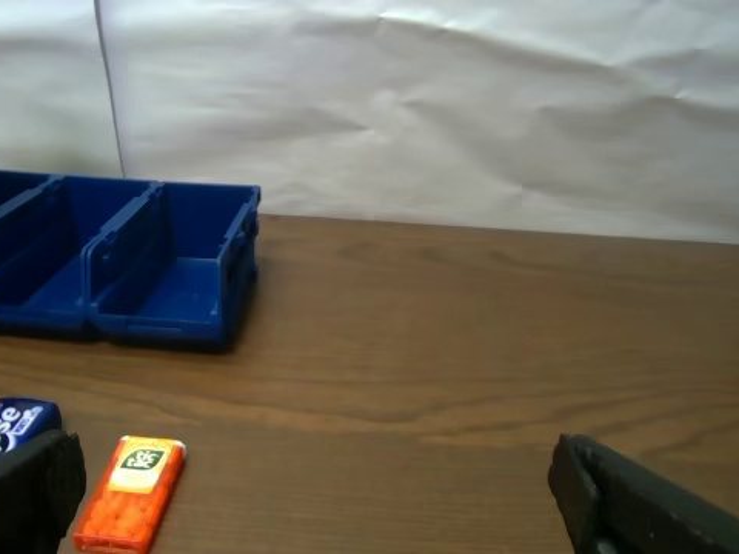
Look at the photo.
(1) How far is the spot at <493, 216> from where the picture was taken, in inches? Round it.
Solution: Around 24 in.
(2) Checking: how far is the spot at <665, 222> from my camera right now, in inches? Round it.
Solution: Around 24 in.
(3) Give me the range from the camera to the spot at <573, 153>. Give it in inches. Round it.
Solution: Around 23 in.
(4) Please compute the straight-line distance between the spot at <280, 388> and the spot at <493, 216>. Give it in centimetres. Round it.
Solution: Around 37 cm.
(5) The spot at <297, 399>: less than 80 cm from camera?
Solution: Yes.
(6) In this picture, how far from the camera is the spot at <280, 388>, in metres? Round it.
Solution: Around 0.35 m.
